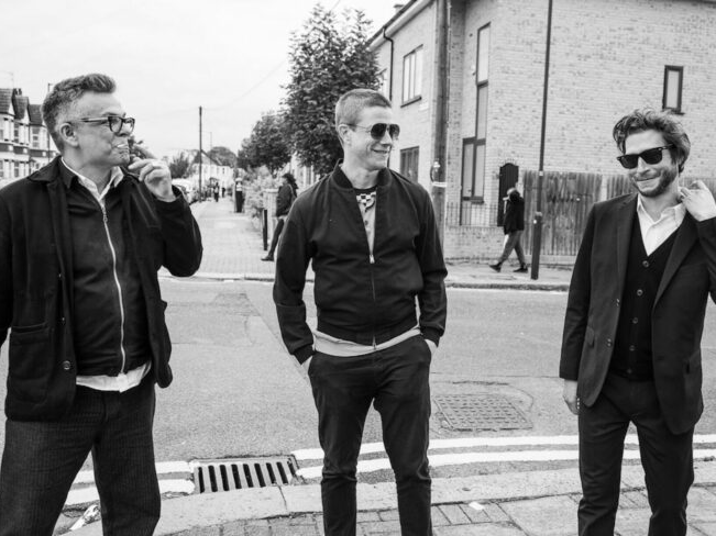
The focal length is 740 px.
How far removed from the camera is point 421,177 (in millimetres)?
21714

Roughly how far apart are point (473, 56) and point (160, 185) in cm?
1776

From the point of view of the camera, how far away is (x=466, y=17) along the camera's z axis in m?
19.8

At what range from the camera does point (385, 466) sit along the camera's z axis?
4.68 metres

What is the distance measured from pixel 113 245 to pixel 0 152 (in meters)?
61.9

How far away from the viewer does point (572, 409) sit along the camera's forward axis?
10.5 ft

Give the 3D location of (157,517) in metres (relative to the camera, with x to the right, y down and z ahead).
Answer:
(-0.78, 0.97, 2.90)

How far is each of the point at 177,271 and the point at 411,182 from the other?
1103 mm

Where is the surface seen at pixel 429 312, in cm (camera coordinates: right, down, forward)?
(32, 20, 326)

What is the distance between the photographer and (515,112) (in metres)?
17.9

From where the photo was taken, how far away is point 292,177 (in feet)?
53.8

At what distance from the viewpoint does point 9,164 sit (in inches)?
2319

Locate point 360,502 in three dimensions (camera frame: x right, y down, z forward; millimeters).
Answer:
(12, 1240, 3904)

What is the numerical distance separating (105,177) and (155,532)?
5.78 ft

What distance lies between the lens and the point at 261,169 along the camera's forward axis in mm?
34012

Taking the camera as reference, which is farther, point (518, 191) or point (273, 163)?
point (273, 163)

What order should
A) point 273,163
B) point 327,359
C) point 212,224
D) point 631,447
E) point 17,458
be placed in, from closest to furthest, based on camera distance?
1. point 17,458
2. point 327,359
3. point 631,447
4. point 212,224
5. point 273,163

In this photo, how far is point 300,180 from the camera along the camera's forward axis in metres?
45.5

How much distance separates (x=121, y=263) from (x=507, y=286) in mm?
11681

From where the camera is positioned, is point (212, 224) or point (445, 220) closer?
point (445, 220)

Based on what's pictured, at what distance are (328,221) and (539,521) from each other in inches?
74.0

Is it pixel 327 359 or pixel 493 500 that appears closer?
pixel 327 359

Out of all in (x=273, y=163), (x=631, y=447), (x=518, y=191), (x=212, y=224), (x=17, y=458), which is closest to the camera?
(x=17, y=458)
